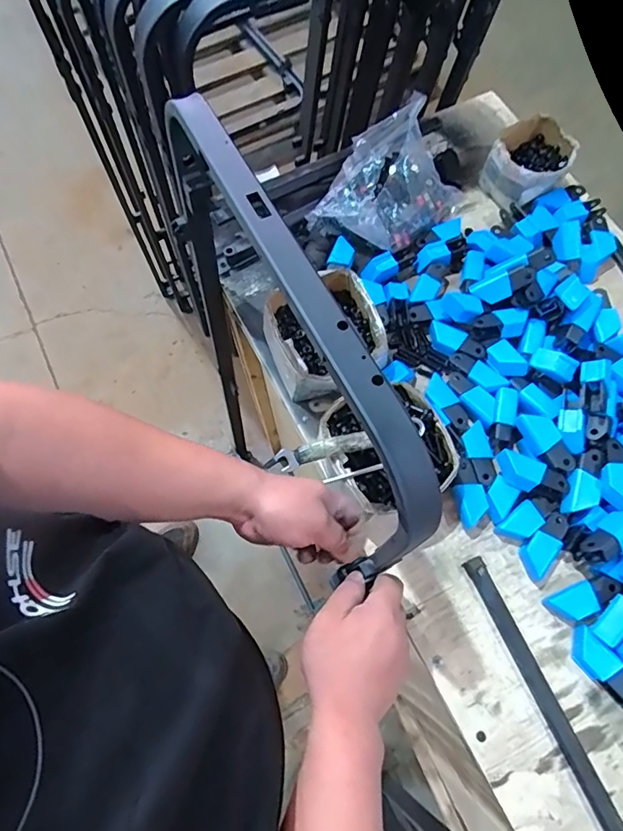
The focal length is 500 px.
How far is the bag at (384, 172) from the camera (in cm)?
74.8
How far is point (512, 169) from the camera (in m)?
0.756
